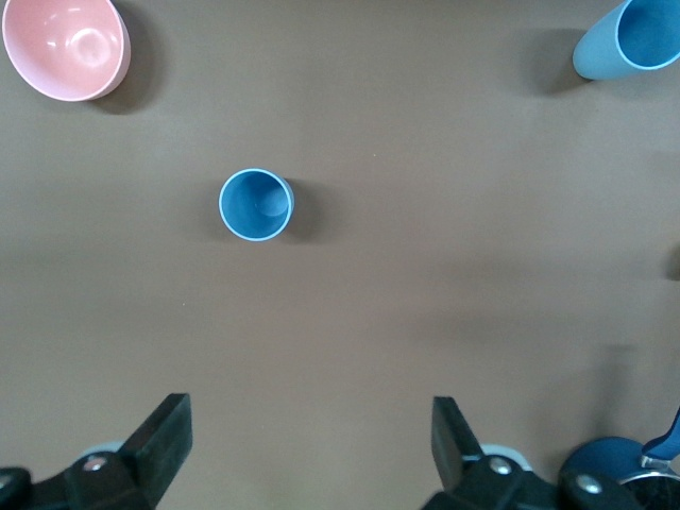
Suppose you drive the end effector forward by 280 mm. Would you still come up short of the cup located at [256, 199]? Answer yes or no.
yes
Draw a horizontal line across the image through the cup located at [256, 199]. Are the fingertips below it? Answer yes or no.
yes
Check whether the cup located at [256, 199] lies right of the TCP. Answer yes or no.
no
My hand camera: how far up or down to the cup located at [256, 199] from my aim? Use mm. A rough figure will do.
up: 91
